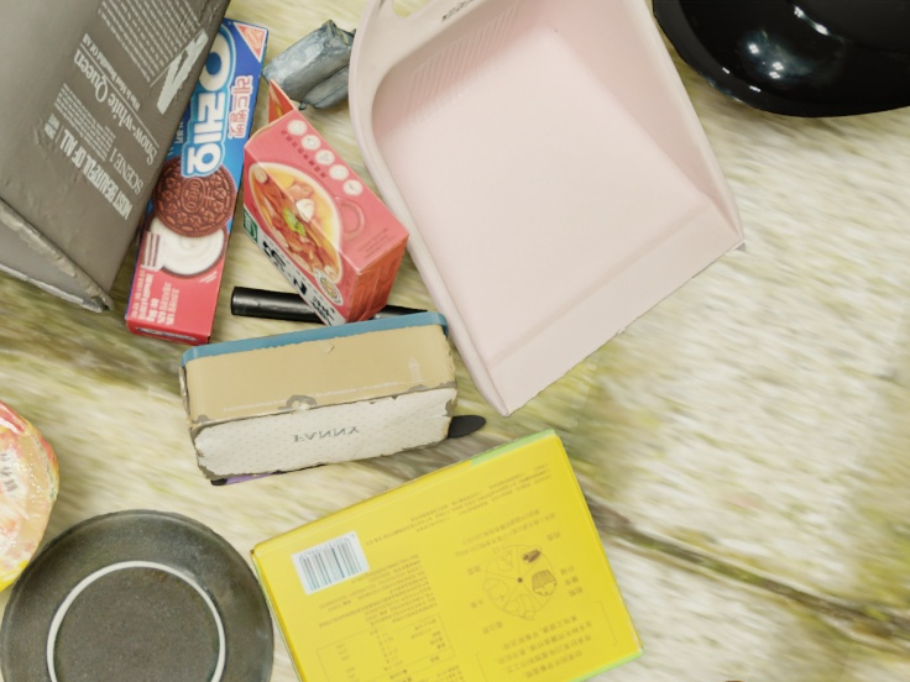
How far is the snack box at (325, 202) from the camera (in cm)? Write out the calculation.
Edge pixels: (264, 81), (365, 320)
Actual size across the view ≈ 16.0 cm
Size in the image = sqrt((365 - 264)^2 + (320 - 81)^2) = 259 px
Focal length ≈ 1130 px
Distance = focal length * actual size / size in the image = 1130 * 16.0 / 259 = 69.8 cm
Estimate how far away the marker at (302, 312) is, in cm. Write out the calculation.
Edge pixels: (233, 288), (425, 311)
Actual size across the view ≈ 12.9 cm
Size in the image = sqrt((425 - 233)^2 + (311 - 288)^2) = 193 px
Distance = focal length * actual size / size in the image = 1130 * 12.9 / 193 = 75.5 cm
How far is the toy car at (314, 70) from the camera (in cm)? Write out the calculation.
Edge pixels: (263, 71), (347, 71)
Actual size across the view ≈ 5.3 cm
Size in the image = 347 - 263 = 84 px
Distance = focal length * actual size / size in the image = 1130 * 5.3 / 84 = 71.3 cm
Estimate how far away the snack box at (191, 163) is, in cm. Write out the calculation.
Edge pixels: (228, 20), (166, 338)
Actual size across the view ≈ 21.0 cm
Size in the image = sqrt((228 - 166)^2 + (338 - 20)^2) = 324 px
Distance = focal length * actual size / size in the image = 1130 * 21.0 / 324 = 73.2 cm
